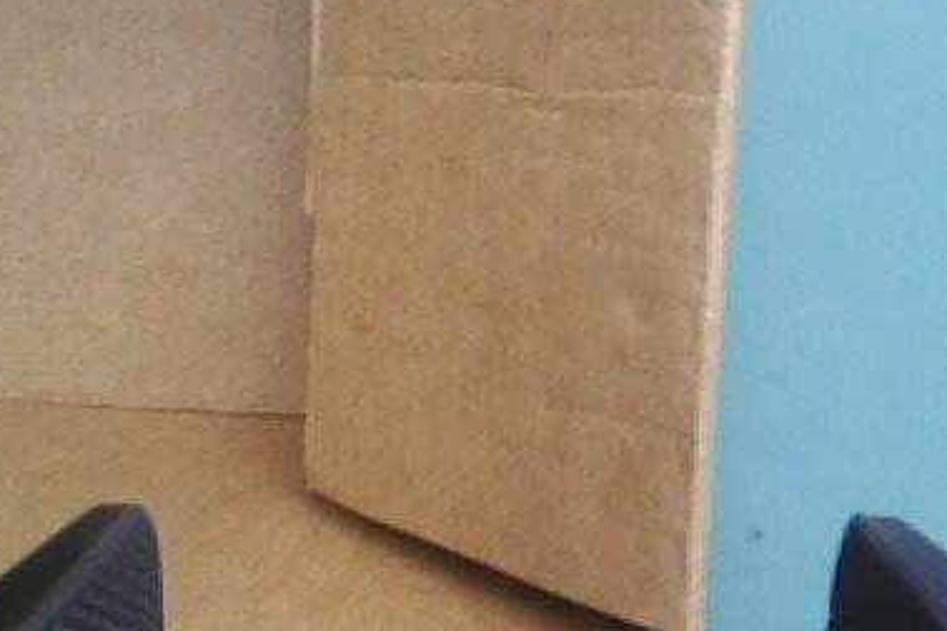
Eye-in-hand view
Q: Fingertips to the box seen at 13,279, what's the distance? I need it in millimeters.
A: about 260 mm
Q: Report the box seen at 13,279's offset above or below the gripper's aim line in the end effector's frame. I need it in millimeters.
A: 50 mm down
